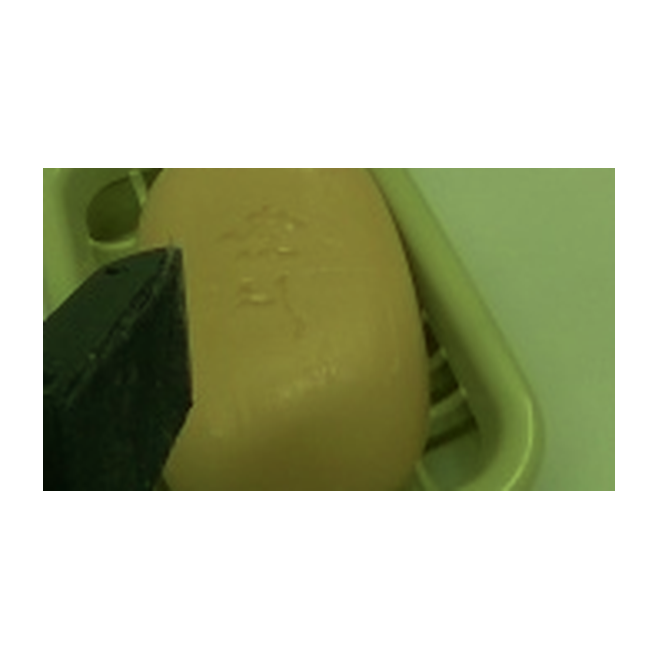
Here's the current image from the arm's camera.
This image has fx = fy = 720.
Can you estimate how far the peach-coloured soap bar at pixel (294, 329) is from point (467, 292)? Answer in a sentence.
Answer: My estimate is 40 mm.
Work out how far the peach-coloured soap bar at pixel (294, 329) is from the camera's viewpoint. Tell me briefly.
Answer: Somewhere near 132 mm.
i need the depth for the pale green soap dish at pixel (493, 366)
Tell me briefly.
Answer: 143 mm or so.
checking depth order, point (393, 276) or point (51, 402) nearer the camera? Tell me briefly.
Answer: Going with point (51, 402).
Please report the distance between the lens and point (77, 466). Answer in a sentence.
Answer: Its depth is about 70 mm.
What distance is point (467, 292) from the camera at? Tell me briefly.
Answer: Estimated at 150 mm.
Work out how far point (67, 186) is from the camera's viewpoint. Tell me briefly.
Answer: Somewhere near 171 mm.
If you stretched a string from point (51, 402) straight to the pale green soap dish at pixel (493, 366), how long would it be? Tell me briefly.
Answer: Straight line: 96 mm.
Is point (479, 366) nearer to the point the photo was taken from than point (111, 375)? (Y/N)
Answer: N
